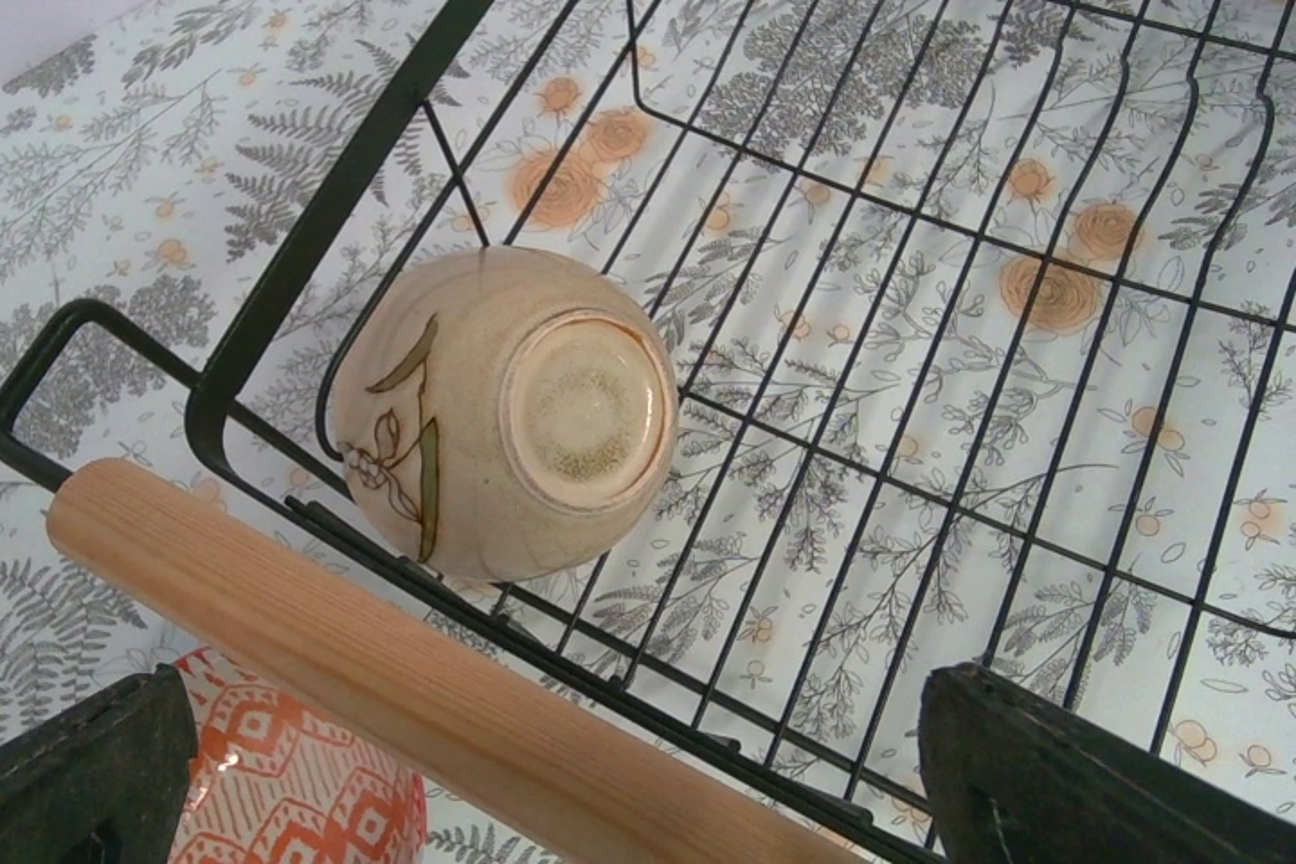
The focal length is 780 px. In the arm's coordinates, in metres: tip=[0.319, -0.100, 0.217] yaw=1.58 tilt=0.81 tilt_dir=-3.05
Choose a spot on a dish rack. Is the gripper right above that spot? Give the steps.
Dish rack: at (753, 413)
Where the gripper would land: (554, 712)
Error right in the image ≈ 0.065 m
Error up in the image ≈ 0.119 m
Image right, in the arm's axes = (cos(yaw), sin(yaw)) = (cos(1.58), sin(1.58)) = (-0.009, 1.000)
Image up, in the arm's axes = (-sin(yaw), cos(yaw)) = (-1.000, -0.009)
Move = error right * image right + error up * image up = 0.065 * (-0.009, 1.000) + 0.119 * (-1.000, -0.009) = (-0.120, 0.064) m
Goal = tip + move = (0.319, -0.100) + (-0.120, 0.064) = (0.199, -0.036) m
Length of the move = sqrt((-0.120)^2 + 0.064^2) = 0.136 m
Lined up (within 0.02 m)? 0.136 >= 0.02, so no
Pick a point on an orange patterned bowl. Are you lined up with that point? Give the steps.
Orange patterned bowl: at (301, 796)
Where the gripper would land: (554, 712)
Error right in the image ≈ -0.112 m
Error up in the image ≈ -0.024 m
Image right, in the arm's axes = (cos(yaw), sin(yaw)) = (cos(1.58), sin(1.58)) = (-0.009, 1.000)
Image up, in the arm's axes = (-sin(yaw), cos(yaw)) = (-1.000, -0.009)
Move = error right * image right + error up * image up = -0.112 * (-0.009, 1.000) + (-0.024) * (-1.000, -0.009) = (0.025, -0.112) m
Goal = tip + move = (0.319, -0.100) + (0.025, -0.112) = (0.344, -0.212) m
Length of the move = sqrt(0.025^2 + (-0.112)^2) = 0.115 m
Lined up (within 0.02 m)? 0.115 >= 0.02, so no
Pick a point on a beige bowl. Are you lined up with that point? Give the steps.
Beige bowl: at (503, 395)
Where the gripper would land: (554, 712)
Error right in the image ≈ -0.021 m
Error up in the image ≈ 0.085 m
Image right, in the arm's axes = (cos(yaw), sin(yaw)) = (cos(1.58), sin(1.58)) = (-0.009, 1.000)
Image up, in the arm's axes = (-sin(yaw), cos(yaw)) = (-1.000, -0.009)
Move = error right * image right + error up * image up = -0.021 * (-0.009, 1.000) + 0.085 * (-1.000, -0.009) = (-0.085, -0.022) m
Goal = tip + move = (0.319, -0.100) + (-0.085, -0.022) = (0.234, -0.122) m
Length of the move = sqrt((-0.085)^2 + (-0.022)^2) = 0.088 m
Lined up (within 0.02 m)? 0.088 >= 0.02, so no
